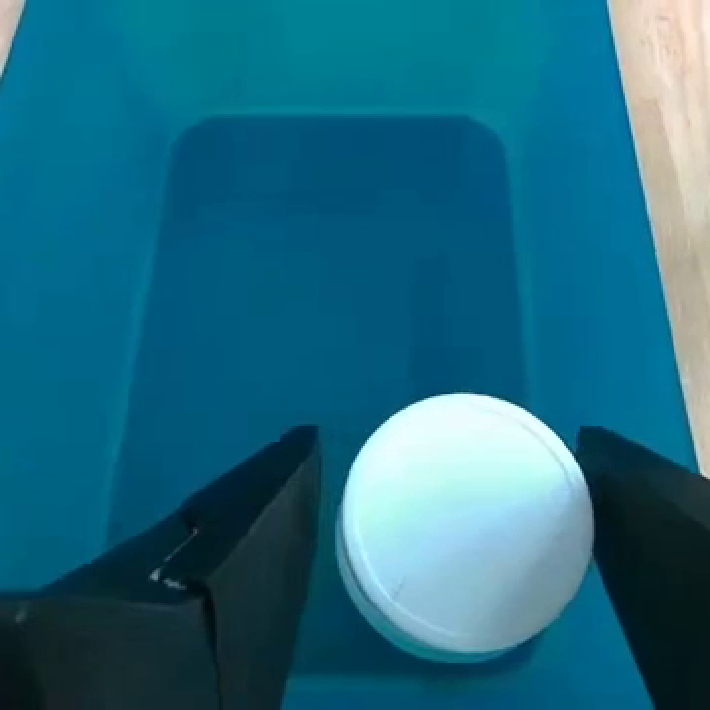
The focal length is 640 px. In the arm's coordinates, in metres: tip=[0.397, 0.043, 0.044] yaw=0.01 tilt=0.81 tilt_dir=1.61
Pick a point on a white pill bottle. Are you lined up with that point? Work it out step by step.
White pill bottle: pixel (464, 523)
Going straight down, the gripper lands at: (462, 461)
Gap right in the picture ~ -0.001 m
Gap up in the picture ~ -0.013 m
Picture right, in the arm's axes = (cos(yaw), sin(yaw)) = (cos(0.01), sin(0.01)) = (1.000, 0.010)
Picture up, in the arm's axes = (-sin(yaw), cos(yaw)) = (-0.010, 1.000)
Move = gap right * picture right + gap up * picture up = -0.001 * (1.000, 0.010) + (-0.013) * (-0.010, 1.000) = (-0.001, -0.013) m
Goal = tip + move = (0.397, 0.043) + (-0.001, -0.013) = (0.396, 0.030) m
Length of the move = sqrt((-0.001)**2 + (-0.013)**2) = 0.013 m
Lined up (within 0.02 m)? 0.013 < 0.02, so yes
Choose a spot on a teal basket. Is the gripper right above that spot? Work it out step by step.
Teal basket: pixel (338, 235)
Going straight down, the gripper lands at: (462, 461)
Gap right in the picture ~ -0.031 m
Gap up in the picture ~ 0.083 m
Picture right, in the arm's axes = (cos(yaw), sin(yaw)) = (cos(0.01), sin(0.01)) = (1.000, 0.010)
Picture up, in the arm's axes = (-sin(yaw), cos(yaw)) = (-0.010, 1.000)
Move = gap right * picture right + gap up * picture up = -0.031 * (1.000, 0.010) + 0.083 * (-0.010, 1.000) = (-0.032, 0.083) m
Goal = tip + move = (0.397, 0.043) + (-0.032, 0.083) = (0.365, 0.126) m
Length of the move = sqrt((-0.032)**2 + 0.083**2) = 0.089 m
Lined up (within 0.02 m)? 0.089 >= 0.02, so no
